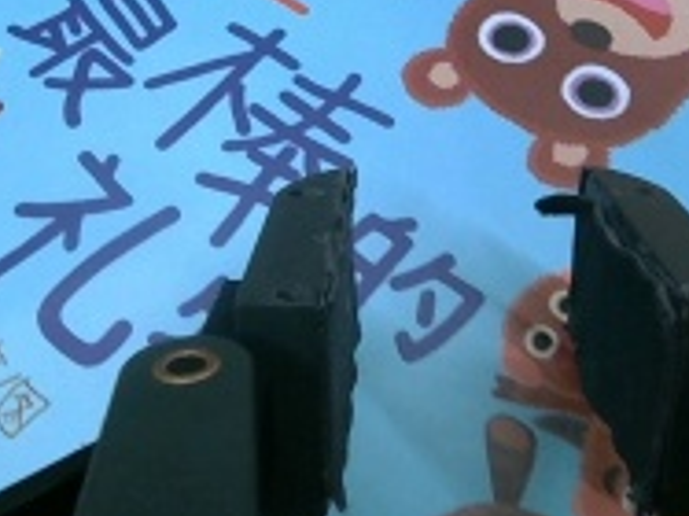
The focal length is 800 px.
**Question:** Which is farther out, the spot at pixel [337, 293] or the spot at pixel [443, 326]? Answer in JSON.
**Answer:** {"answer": "spot at pixel [443, 326]"}

**Question:** Looking at this photo, what's the depth of the spot at pixel [432, 293], in mm? Answer in JSON.
**Answer:** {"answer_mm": 119}

**Question:** Tell me the distance from the camera to the spot at pixel [307, 123]. [mm] Answer in JSON.
**Answer:** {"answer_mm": 134}

**Question:** Tell me how far it is between the spot at pixel [337, 293] and the spot at pixel [248, 182]. [mm] Answer in JSON.
**Answer:** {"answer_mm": 59}

